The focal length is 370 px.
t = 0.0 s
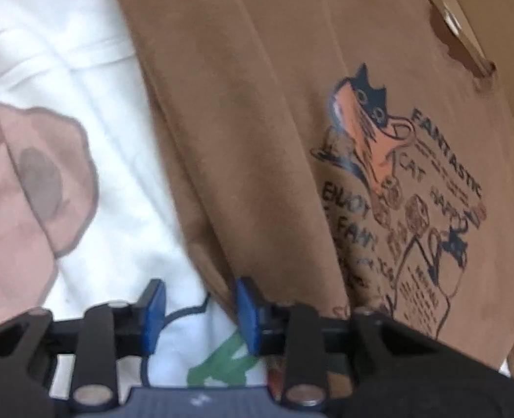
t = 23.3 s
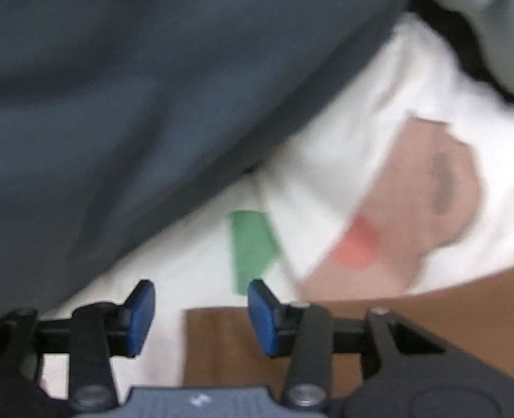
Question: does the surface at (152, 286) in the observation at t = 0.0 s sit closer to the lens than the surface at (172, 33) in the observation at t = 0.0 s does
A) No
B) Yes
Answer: B)

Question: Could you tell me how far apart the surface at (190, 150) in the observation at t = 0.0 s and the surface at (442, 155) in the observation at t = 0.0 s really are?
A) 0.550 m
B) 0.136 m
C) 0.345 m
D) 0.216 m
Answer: D)

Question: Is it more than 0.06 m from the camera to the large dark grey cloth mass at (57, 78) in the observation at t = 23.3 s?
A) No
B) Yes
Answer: B)

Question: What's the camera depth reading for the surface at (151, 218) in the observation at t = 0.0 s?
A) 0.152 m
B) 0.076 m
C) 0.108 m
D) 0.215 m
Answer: A)

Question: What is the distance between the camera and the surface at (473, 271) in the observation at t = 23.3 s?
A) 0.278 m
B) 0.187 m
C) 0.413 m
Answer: B)

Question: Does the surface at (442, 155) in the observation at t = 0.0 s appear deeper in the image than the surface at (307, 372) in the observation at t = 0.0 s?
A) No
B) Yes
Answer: B)

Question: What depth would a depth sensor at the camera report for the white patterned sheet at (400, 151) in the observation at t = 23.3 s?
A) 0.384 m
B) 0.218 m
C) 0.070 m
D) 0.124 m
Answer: B)

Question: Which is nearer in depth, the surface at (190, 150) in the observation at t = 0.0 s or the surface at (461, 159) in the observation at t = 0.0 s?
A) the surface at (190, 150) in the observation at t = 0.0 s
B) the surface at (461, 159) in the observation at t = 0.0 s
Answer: A)

